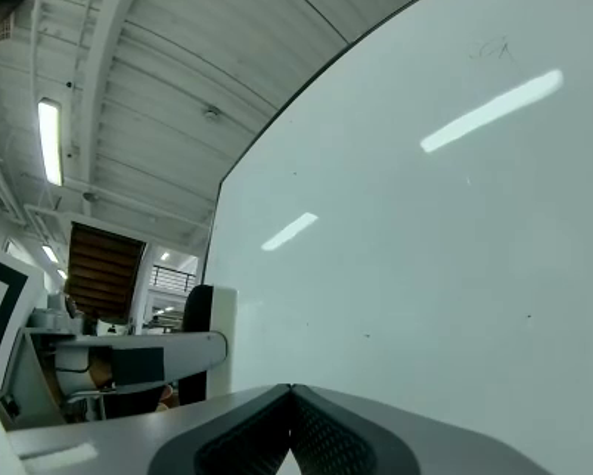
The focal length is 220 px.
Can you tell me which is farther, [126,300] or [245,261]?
[126,300]

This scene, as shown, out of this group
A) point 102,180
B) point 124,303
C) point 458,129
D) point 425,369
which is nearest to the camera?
point 425,369

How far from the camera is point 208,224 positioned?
3.019 meters

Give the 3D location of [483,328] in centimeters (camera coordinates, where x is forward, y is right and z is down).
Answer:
(11.2, 12.3, 5.4)

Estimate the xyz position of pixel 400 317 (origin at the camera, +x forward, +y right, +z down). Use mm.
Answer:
(159, 84, 62)

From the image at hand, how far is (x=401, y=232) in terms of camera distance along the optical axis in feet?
0.608

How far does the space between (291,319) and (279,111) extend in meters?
0.472

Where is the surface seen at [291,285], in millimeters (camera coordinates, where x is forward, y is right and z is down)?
(279, -7, 61)

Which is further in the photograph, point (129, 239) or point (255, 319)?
point (129, 239)

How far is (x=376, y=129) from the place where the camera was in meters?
0.250

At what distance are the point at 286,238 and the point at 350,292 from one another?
14.2 centimetres

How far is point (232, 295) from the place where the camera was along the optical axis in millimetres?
157

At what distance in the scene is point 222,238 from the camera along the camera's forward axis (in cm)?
54.4

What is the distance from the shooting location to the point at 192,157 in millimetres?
2027

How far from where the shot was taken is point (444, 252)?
0.495 ft

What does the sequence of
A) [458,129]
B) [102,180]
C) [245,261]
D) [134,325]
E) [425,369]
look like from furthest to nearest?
[134,325] → [102,180] → [245,261] → [458,129] → [425,369]

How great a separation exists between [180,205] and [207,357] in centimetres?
295.9

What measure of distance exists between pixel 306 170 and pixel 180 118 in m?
1.844

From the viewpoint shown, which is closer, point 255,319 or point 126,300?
point 255,319

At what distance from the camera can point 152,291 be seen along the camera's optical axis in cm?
313.5

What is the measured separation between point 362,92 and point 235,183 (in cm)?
39.8

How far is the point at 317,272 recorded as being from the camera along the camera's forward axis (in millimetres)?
250

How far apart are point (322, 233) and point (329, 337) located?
120mm
